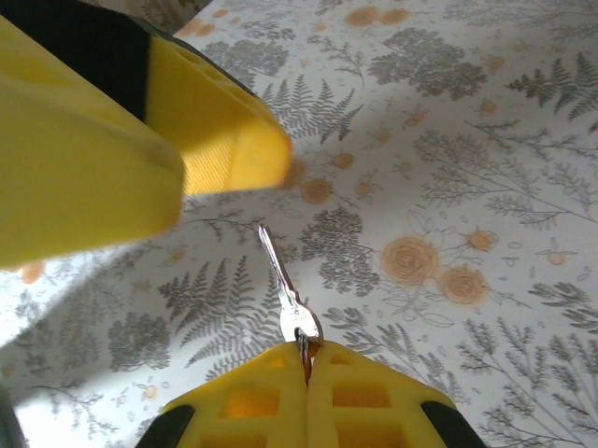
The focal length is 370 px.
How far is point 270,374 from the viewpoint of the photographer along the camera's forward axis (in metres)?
0.073

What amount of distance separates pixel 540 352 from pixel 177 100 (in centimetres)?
24.9

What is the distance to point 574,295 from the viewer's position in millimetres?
235

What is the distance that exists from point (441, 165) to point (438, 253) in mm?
82

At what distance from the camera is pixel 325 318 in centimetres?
27.7

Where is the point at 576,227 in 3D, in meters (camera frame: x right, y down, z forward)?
(0.194, 0.002, 0.255)

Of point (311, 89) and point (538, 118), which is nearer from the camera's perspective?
point (538, 118)

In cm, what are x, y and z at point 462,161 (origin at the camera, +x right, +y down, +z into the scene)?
(13.6, -5.3, 30.7)

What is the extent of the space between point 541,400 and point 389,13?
420mm

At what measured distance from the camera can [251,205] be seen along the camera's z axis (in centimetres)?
35.2

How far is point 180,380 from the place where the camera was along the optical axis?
0.943ft

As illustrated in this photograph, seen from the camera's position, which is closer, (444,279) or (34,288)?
(444,279)

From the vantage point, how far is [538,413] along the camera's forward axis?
0.694 feet

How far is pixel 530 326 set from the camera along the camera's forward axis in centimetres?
23.4

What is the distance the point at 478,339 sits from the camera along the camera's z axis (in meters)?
0.240

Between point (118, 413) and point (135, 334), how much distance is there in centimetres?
6.3

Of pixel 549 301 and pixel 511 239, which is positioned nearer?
pixel 549 301

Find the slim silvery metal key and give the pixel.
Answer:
(278, 274)
